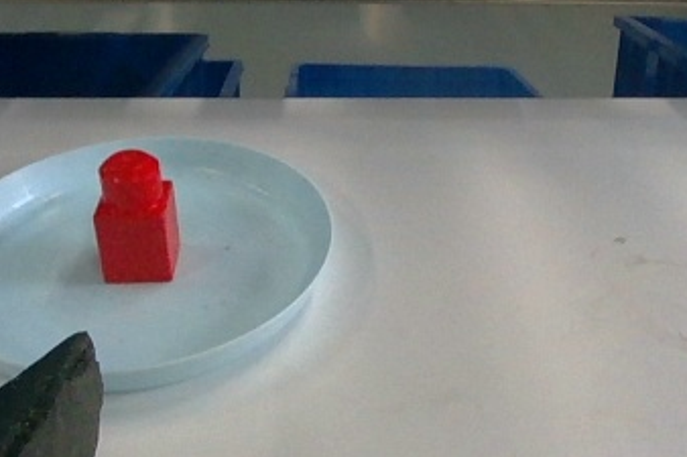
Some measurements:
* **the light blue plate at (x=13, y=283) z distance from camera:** 15 in
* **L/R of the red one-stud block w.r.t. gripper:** left
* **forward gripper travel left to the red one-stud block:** 9 in
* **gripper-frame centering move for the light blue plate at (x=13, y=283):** left by 7 in / down by 6 in
